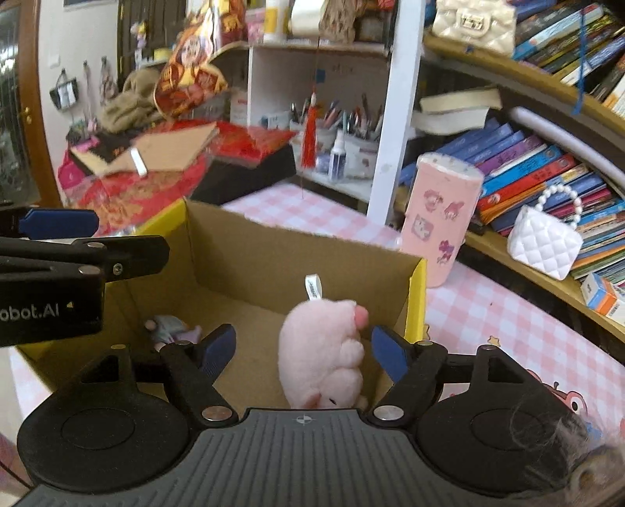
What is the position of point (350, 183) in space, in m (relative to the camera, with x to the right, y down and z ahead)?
(0.103, -0.161, 0.605)

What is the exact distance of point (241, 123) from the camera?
0.722m

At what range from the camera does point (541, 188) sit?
326mm

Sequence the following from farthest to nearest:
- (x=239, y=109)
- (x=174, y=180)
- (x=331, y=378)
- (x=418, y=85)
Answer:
(x=239, y=109) → (x=174, y=180) → (x=418, y=85) → (x=331, y=378)

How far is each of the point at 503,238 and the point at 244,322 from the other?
436 millimetres

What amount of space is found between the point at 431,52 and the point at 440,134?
0.140 metres

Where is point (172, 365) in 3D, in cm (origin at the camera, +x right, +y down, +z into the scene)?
(-3.7, 3.1, 7.5)

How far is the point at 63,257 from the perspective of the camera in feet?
0.223

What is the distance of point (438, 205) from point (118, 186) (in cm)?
57.8

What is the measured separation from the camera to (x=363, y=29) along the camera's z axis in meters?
0.407

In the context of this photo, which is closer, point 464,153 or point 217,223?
point 217,223

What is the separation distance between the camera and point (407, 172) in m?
0.452

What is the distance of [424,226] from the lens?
1.055 feet

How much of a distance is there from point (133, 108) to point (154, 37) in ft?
2.946

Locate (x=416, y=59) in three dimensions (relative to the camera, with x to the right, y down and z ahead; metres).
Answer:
(0.163, -0.286, 0.322)

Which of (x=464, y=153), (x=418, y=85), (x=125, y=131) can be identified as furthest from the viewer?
(x=125, y=131)

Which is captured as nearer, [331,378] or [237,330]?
[331,378]

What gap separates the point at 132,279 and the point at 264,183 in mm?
385

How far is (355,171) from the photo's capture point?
0.621 m

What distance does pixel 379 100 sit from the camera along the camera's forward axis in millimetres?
643

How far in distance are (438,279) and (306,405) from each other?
25.3cm

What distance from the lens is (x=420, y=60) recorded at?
33.5cm

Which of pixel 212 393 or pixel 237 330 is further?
pixel 237 330
